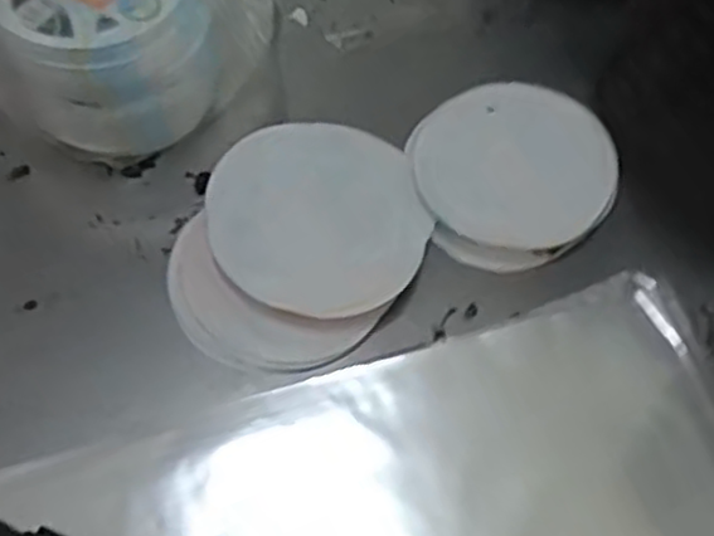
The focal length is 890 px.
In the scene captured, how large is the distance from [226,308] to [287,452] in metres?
0.110

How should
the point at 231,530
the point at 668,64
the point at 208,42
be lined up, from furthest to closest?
the point at 208,42 > the point at 668,64 > the point at 231,530

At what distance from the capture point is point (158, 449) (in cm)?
49.7

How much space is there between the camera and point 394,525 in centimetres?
46.7

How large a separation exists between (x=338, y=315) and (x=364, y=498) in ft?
0.392

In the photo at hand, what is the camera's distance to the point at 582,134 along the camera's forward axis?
59.6cm

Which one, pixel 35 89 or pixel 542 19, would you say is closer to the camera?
pixel 35 89

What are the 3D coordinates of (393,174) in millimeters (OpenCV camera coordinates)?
(24, -62, 596)

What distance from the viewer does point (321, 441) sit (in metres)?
0.487

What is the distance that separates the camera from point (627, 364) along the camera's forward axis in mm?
517

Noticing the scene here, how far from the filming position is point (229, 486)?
0.476m

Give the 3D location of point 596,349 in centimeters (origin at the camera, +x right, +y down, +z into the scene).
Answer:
(14.1, 4.8, 52.1)

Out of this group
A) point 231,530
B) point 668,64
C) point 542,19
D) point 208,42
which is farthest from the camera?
point 542,19

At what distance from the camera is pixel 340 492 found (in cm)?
47.4

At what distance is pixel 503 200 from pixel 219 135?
8.11 inches

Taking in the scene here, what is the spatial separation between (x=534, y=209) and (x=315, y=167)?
146 millimetres

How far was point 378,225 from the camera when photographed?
0.566 m

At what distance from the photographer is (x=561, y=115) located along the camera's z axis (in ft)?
1.985

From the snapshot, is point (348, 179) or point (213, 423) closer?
point (213, 423)

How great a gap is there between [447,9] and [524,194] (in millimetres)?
200

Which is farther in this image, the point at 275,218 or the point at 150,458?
the point at 275,218

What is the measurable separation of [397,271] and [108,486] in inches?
8.25

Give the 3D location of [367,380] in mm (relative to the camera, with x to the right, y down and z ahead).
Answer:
(6, 64, 503)
